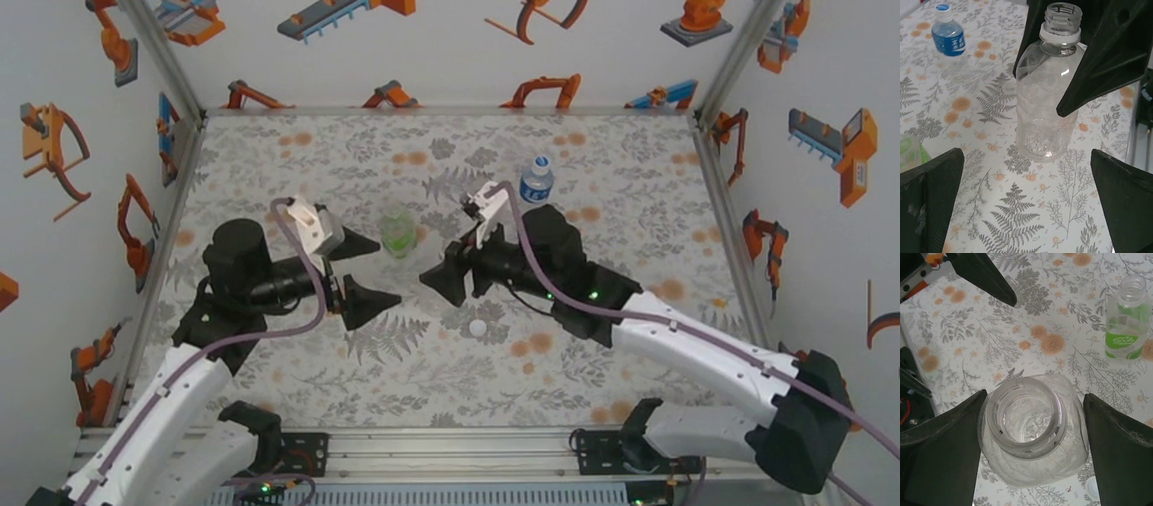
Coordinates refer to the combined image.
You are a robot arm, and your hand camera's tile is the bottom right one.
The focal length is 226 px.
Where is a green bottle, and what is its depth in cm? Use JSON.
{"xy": [1128, 317], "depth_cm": 28.0}
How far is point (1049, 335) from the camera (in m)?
0.443
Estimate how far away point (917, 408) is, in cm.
43.4
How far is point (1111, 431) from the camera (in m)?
0.093
